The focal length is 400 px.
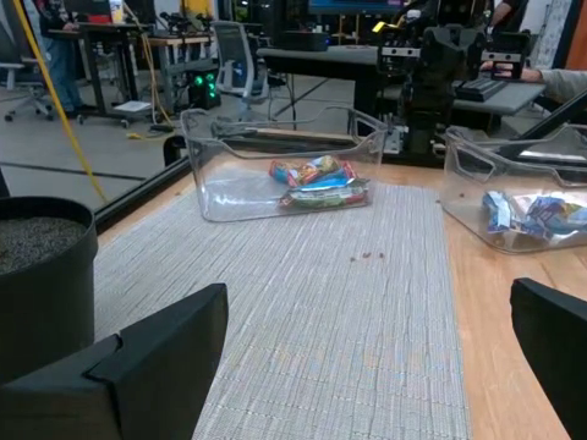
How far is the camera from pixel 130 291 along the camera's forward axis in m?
0.365

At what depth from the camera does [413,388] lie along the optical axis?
26.4cm

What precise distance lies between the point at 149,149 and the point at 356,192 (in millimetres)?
3132

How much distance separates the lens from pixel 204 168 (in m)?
0.480

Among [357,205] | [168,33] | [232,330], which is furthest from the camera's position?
[168,33]

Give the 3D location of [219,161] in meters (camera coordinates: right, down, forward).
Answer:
(-0.086, -0.069, 0.479)

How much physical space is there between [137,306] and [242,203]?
189 millimetres

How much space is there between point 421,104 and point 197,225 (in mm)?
421

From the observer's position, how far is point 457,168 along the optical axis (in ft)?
1.557

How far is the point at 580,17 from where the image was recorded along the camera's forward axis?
3.257 m

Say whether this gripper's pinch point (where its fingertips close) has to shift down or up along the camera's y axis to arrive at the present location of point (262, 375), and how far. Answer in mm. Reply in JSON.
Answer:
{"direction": "down", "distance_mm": 88}

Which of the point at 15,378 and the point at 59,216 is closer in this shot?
the point at 15,378

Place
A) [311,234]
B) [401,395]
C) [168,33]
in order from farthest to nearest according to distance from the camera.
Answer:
[168,33]
[311,234]
[401,395]

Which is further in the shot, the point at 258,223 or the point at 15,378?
the point at 258,223

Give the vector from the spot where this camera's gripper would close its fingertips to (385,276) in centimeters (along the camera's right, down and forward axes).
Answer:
(7.1, 3.6, 27.7)

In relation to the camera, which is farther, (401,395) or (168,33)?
(168,33)

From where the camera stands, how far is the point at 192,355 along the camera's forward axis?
8.7cm

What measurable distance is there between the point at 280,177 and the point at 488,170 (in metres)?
0.242

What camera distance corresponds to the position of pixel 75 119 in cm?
410.5

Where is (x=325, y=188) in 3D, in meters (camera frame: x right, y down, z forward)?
(0.043, -0.040, 0.507)

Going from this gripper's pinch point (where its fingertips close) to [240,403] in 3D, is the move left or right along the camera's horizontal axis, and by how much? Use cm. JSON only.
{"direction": "left", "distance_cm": 5.4}

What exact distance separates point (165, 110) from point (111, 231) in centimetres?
373.1

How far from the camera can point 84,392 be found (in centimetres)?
5.7

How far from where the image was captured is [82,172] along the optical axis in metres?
2.882

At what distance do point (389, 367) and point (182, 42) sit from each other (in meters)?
3.986

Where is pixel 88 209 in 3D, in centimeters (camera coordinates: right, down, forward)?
(-14.4, -0.7, 29.3)

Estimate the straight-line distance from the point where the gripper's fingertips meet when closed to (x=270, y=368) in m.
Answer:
0.198
